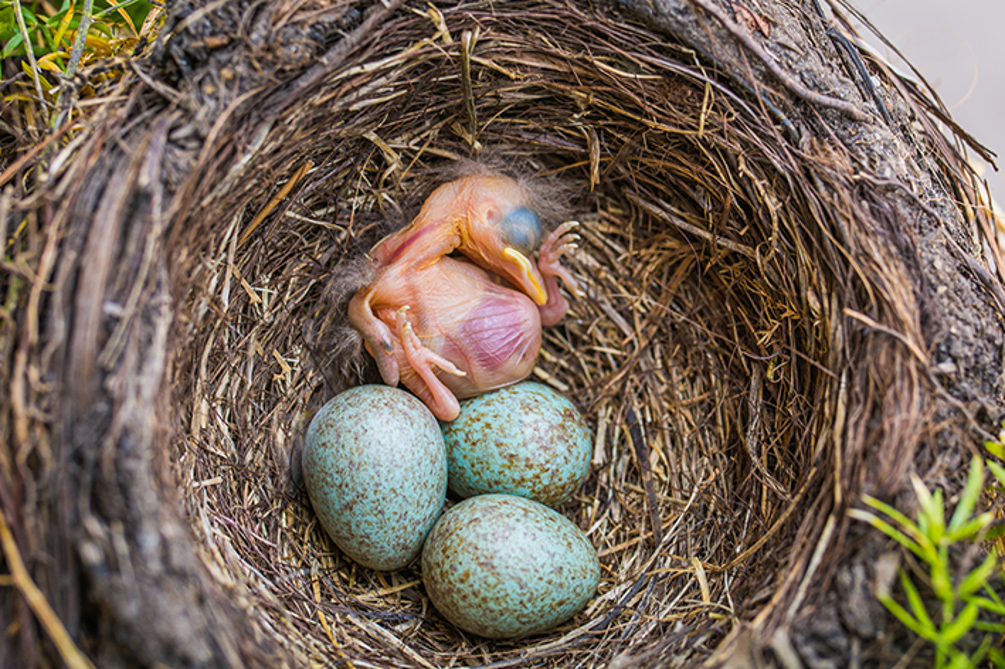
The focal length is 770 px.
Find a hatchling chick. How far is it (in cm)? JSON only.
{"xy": [462, 294], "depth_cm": 13.9}
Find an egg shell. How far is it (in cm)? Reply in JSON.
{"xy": [376, 474], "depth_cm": 11.8}
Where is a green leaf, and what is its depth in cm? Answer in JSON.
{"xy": [968, 495], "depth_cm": 9.1}
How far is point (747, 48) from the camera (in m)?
0.12
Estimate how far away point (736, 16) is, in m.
0.12
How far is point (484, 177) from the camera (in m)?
0.14
